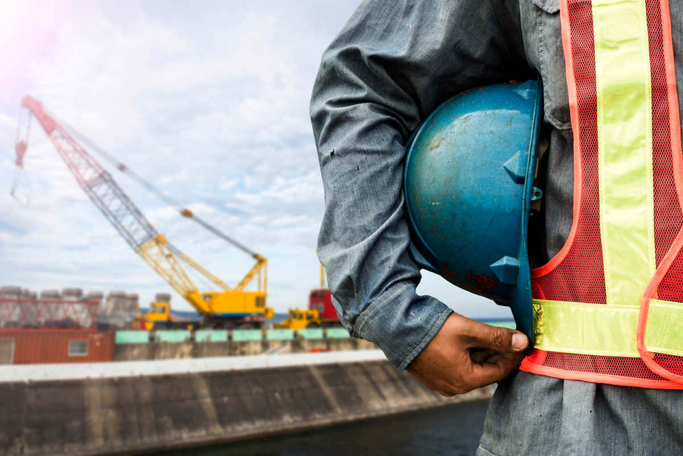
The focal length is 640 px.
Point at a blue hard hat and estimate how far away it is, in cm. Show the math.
Location: (477, 191)
Edge pixels: (477, 89), (477, 294)
Size in pixels = 294 - 89 = 205 px
Actual size ~ 21.0 cm
Distance from the camera = focal length * actual size / size in pixels = 640 * 21.0 / 205 = 65.6 cm
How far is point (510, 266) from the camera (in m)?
0.64
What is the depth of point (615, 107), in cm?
56.6
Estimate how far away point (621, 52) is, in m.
0.57
